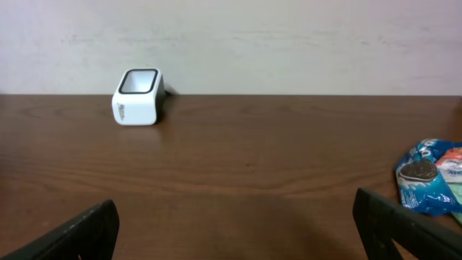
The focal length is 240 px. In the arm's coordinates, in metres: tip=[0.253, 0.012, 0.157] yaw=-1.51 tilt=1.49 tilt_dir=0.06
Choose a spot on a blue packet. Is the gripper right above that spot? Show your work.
Blue packet: pixel (427, 197)
Where the gripper would land: below the picture
Offset right in the picture ≈ 0.237 m
Offset up in the picture ≈ 0.138 m
Picture right, in the arm's axes = (cos(yaw), sin(yaw)) = (cos(-1.51), sin(-1.51)) = (0.061, -0.998)
Picture up, in the arm's axes = (-sin(yaw), cos(yaw)) = (0.998, 0.061)
Move = offset right * picture right + offset up * picture up = 0.237 * (0.061, -0.998) + 0.138 * (0.998, 0.061) = (0.152, -0.228) m
Target = tip + move = (0.253, 0.012) + (0.152, -0.228) = (0.405, -0.216) m
Length of the move = sqrt(0.152^2 + (-0.228)^2) = 0.274 m
Lined up (within 0.02 m)? 0.274 >= 0.02, so no
